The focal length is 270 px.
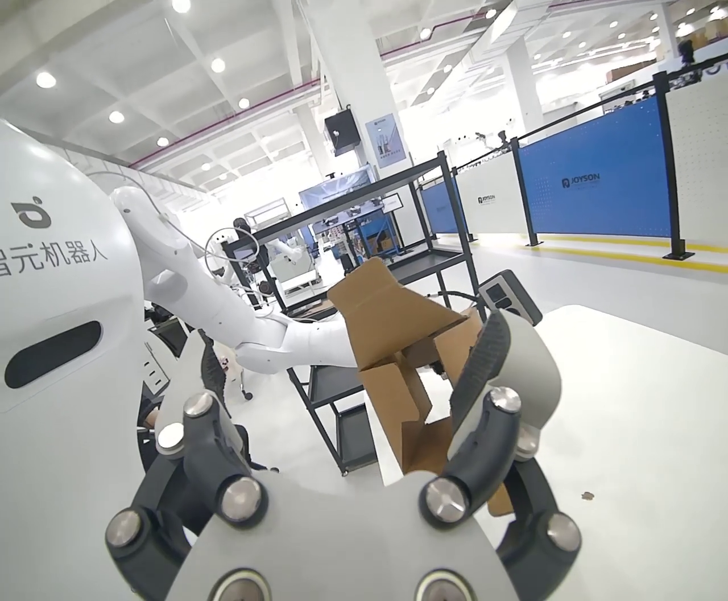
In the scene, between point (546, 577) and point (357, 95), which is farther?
point (357, 95)

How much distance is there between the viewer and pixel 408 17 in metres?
3.562

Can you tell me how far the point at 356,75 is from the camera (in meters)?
2.978

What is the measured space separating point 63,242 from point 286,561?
8.68 inches

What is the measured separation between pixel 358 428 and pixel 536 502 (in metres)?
1.249

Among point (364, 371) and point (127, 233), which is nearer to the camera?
point (364, 371)

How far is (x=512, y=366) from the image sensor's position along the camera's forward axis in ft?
0.261

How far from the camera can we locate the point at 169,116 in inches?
160.32

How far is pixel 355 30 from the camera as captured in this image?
2.835 metres

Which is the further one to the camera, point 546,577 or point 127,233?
point 127,233

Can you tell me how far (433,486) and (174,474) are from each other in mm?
68

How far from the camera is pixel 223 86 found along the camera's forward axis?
3.951 meters

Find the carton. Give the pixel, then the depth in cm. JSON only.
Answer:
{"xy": [393, 324], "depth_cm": 16.7}

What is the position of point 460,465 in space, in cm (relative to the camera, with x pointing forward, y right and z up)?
(6.3, 2.5, -3.8)

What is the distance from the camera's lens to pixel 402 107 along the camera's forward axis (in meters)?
4.774

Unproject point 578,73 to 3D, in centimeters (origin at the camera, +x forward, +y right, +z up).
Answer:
(418.4, 388.0, 391.4)

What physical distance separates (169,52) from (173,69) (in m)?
0.244

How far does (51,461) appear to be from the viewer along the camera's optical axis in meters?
0.162
